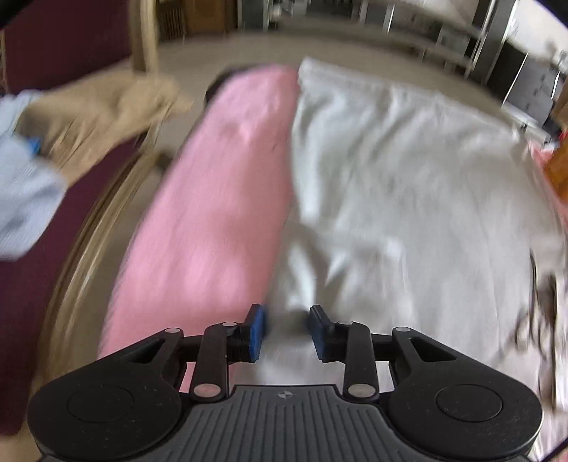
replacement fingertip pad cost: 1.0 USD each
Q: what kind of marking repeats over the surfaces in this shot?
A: pale, blurry light spots
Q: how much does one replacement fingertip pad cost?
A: 1.0 USD
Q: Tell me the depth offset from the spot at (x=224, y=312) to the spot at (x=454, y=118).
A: Behind the spot at (x=224, y=312), at a greater camera distance, sits the spot at (x=454, y=118), by 139 millimetres.
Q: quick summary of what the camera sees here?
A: A black two-fingered gripper with blue on its fingertips is over a rumpled greyish-white cloth, with a pink strip beside it and pale light spots across the scene.
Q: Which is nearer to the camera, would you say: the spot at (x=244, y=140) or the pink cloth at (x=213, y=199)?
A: The spot at (x=244, y=140) and the pink cloth at (x=213, y=199) differ in depth, and the closer of them is the pink cloth at (x=213, y=199).
